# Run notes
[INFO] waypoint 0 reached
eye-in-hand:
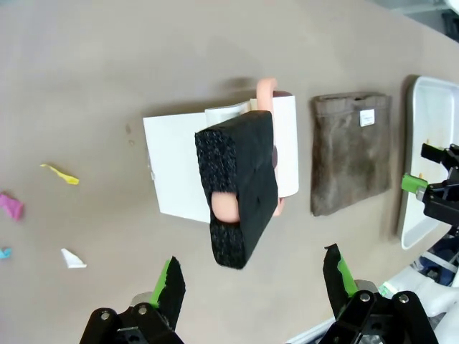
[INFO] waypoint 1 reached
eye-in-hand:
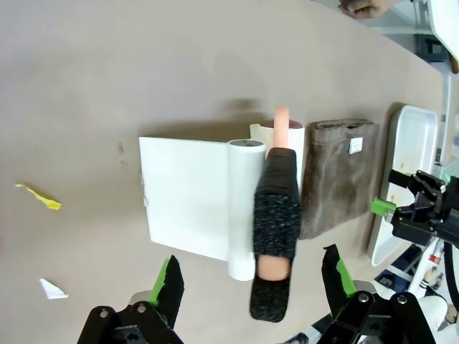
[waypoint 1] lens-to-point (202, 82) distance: 9 in
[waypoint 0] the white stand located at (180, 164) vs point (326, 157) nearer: The white stand located at (180, 164)
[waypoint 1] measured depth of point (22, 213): 7 in
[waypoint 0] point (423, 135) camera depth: 17 in
